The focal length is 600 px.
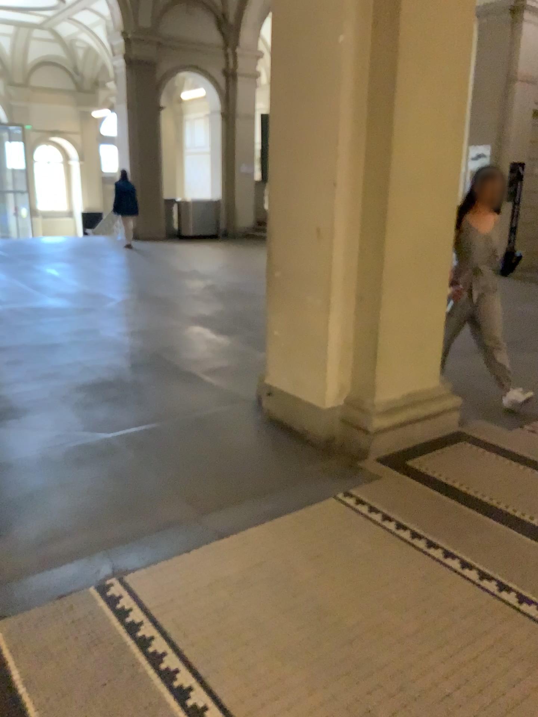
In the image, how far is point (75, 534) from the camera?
2434 mm

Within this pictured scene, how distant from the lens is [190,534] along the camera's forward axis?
2441 mm

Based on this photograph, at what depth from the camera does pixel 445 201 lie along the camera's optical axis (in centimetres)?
320

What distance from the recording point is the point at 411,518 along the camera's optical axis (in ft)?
8.46

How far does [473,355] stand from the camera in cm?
479

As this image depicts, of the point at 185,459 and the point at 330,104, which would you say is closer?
the point at 330,104

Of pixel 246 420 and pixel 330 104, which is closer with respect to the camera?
pixel 330 104

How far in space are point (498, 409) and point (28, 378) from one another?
3.25m

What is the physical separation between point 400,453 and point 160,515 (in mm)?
1342

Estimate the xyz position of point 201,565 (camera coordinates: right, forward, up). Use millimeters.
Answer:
(-254, 2236, -778)

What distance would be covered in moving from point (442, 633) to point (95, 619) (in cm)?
111

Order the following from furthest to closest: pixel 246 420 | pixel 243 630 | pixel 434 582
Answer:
1. pixel 246 420
2. pixel 434 582
3. pixel 243 630

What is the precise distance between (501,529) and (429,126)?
1.93m

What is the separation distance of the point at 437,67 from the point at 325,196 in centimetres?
81

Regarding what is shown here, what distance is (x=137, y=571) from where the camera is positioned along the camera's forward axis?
2.19 metres

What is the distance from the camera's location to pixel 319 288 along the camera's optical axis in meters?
3.17

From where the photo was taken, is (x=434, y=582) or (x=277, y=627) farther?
(x=434, y=582)

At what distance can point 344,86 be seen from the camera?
2883 mm

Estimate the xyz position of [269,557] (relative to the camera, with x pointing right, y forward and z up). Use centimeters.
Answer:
(0, 230, -77)

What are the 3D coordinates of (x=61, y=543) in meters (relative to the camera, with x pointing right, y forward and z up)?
(-0.82, 2.38, -0.74)

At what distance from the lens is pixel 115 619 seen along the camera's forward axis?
6.36 feet

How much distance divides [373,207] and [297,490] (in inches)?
57.5

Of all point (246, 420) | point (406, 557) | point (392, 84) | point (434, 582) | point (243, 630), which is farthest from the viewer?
point (246, 420)
